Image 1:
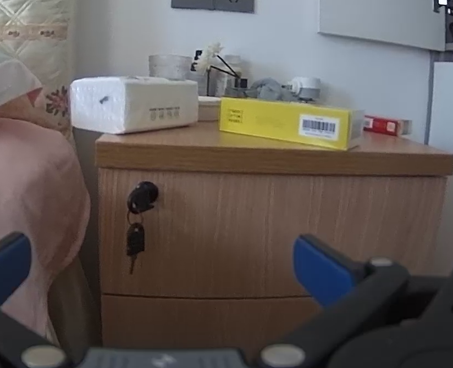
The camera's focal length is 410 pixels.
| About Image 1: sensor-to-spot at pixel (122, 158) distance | 37 cm. |
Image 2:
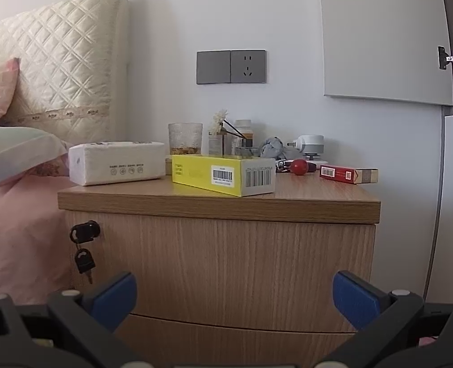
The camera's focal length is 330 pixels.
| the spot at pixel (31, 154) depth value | 51 cm. |
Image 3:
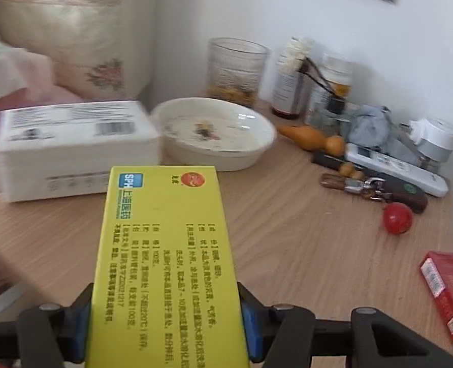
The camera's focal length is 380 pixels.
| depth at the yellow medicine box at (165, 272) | 12 cm. |
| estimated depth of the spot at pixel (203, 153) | 36 cm. |
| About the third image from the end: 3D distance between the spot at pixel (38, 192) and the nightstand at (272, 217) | 26 cm. |
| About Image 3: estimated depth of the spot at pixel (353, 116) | 47 cm. |
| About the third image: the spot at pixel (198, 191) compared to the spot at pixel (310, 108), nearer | The spot at pixel (198, 191). |
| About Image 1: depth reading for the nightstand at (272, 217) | 42 cm. |
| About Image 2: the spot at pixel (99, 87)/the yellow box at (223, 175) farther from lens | The spot at pixel (99, 87). |
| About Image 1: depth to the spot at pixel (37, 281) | 35 cm. |
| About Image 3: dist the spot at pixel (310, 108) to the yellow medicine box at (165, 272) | 43 cm. |
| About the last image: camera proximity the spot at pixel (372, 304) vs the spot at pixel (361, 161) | The spot at pixel (372, 304). |
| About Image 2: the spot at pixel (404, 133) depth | 74 cm. |
